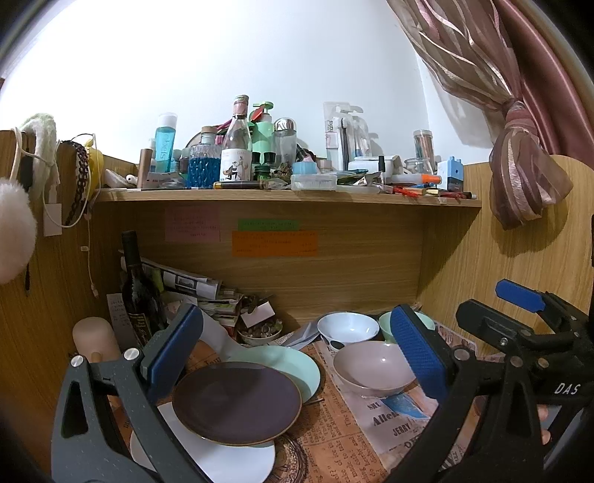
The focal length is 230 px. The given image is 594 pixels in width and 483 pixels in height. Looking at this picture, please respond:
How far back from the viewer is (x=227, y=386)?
0.313 m

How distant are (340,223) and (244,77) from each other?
18.01 inches

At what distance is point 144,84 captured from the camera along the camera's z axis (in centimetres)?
42.9

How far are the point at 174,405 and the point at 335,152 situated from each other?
570mm

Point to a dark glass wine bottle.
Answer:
(139, 297)

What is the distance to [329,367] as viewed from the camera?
403mm

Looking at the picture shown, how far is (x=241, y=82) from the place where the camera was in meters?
0.477

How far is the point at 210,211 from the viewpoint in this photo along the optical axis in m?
0.505

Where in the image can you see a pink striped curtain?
(519,167)

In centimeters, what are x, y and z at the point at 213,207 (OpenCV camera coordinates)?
(-19.3, -7.4, 50.4)

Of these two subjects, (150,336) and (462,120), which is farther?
(462,120)

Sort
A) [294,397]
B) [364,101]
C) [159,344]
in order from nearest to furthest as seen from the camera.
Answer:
[159,344], [294,397], [364,101]

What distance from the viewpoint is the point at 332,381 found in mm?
358

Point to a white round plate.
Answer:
(222, 455)

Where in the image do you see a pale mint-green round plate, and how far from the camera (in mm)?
[293, 366], 406 mm

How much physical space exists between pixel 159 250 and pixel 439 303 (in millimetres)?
730

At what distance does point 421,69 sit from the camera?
50.9cm

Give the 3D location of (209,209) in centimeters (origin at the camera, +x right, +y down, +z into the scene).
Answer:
(-20.3, -6.8, 50.4)

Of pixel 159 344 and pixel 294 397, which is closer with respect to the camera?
pixel 159 344

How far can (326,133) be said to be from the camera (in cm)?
47.3

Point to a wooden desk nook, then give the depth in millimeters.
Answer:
(371, 267), 578 millimeters

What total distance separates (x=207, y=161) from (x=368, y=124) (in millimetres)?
434
